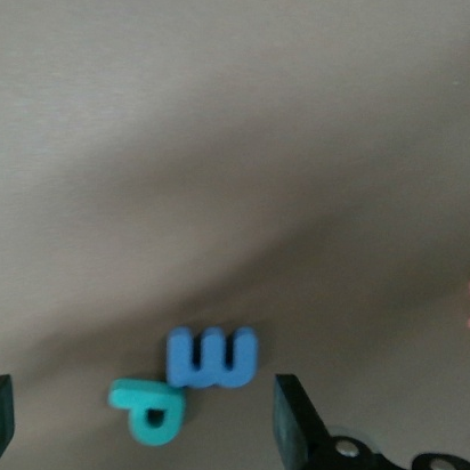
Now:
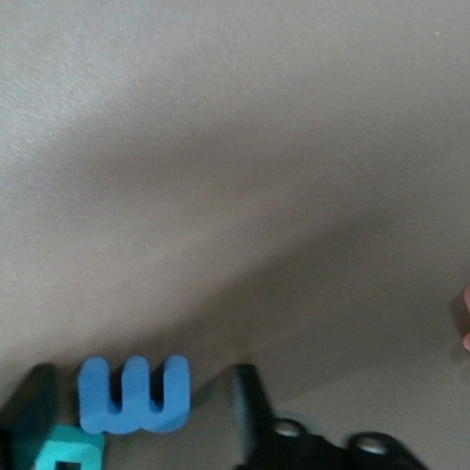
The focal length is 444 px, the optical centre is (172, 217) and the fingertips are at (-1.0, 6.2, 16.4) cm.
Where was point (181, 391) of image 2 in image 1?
[248, 355]
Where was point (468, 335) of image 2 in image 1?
out of view
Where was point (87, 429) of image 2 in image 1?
[172, 383]
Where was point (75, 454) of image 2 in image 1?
[162, 403]
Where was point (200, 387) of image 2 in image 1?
[263, 350]
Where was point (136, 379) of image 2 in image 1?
[212, 345]
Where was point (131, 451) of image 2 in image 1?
[207, 400]
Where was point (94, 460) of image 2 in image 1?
[177, 407]
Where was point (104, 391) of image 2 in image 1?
[187, 354]
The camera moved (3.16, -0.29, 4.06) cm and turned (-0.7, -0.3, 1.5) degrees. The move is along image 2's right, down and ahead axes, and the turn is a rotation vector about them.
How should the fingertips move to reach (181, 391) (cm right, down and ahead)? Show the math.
Match in image 1: (248, 355)
Lens distortion: small
Corrected for the turn = (248, 355) rotated by (0.7, 0.3, -1.5) degrees = (254, 347)
Disparity in x = 254 - 181 = 73 px
Pixels from centre = 254 - 172 = 82 px
Depth = (focal length * move right - pixels from centre * move ahead) / disparity = (444 * 3.16 - 82 * 4.06) / 73 = (1403.04 - 332.92) / 73 = 1070.12 / 73 = 14.7 cm
Right of the camera = (x - centre x) * depth / focal length = (181 - 172) * 14.7 / 444 = 0.3 cm
Down from the camera = (y - centre y) * depth / focal length = (391 - 217) * 14.7 / 444 = 5.8 cm
Offset = (right, down, depth) - fingertips = (0.3, 5.8, 14.7) - (-1.0, 6.2, 16.4) = (1.3, -0.4, -1.7) cm
Between the fingers? yes
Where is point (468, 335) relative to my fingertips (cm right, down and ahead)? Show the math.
Match in image 1: out of view, so can't triangulate
Depth ≈ 15.1 cm
Right of the camera ≈ 10.2 cm
Down from the camera ≈ 4.1 cm
Offset = (right, down, depth) - fingertips = (10.2, 4.1, 15.1) - (-1.0, 6.2, 16.4) = (11.2, -2.1, -1.3) cm
Between the fingers? no
